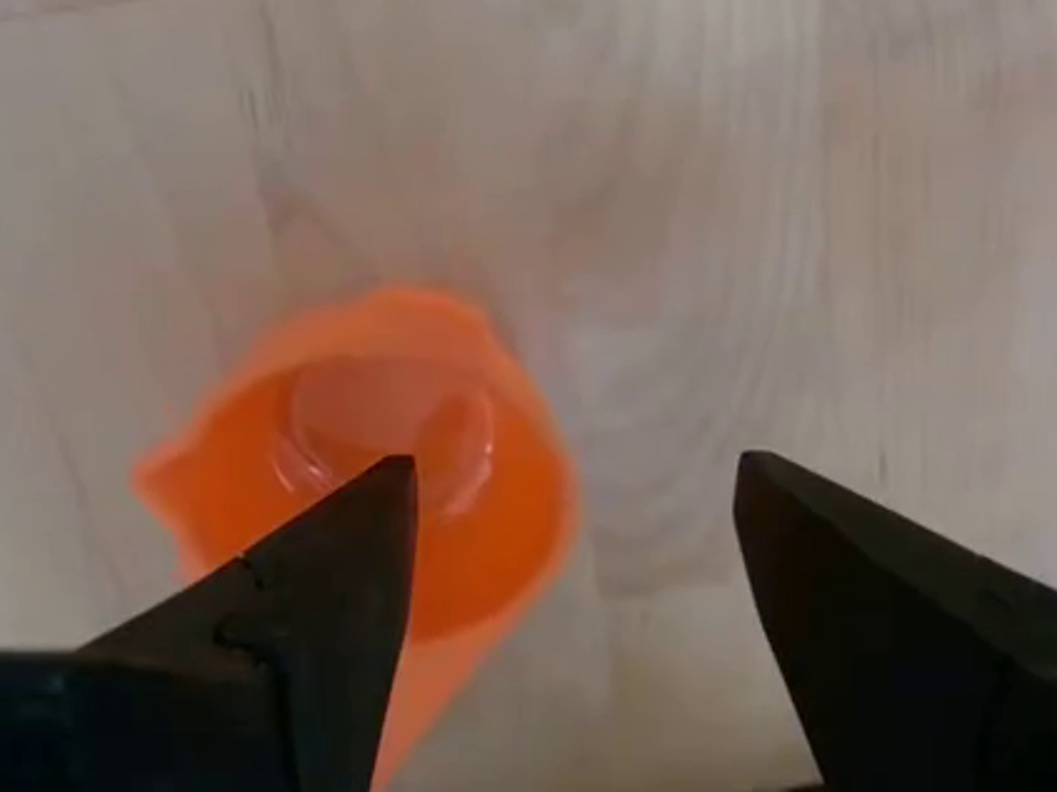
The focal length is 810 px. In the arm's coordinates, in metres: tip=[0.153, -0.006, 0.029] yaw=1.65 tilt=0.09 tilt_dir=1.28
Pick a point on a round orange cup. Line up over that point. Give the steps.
Round orange cup: pixel (488, 548)
Spot straight below the gripper: (542, 362)
Offset right in the picture ≈ -0.011 m
Offset up in the picture ≈ -0.025 m
Picture right, in the arm's axes = (cos(yaw), sin(yaw)) = (cos(1.65), sin(1.65)) = (-0.079, 0.997)
Picture up, in the arm's axes = (-sin(yaw), cos(yaw)) = (-0.997, -0.079)
Move = offset right × picture right + offset up × picture up = -0.011 × (-0.079, 0.997) + (-0.025) × (-0.997, -0.079) = (0.026, -0.009) m
New position = tip + move = (0.153, -0.006) + (0.026, -0.009) = (0.179, -0.015) m
Length of the move = √(0.026² + (-0.009)²) = 0.028 m
Lined up to begin with (within 0.02 m)? 0.028 ≥ 0.02, so no
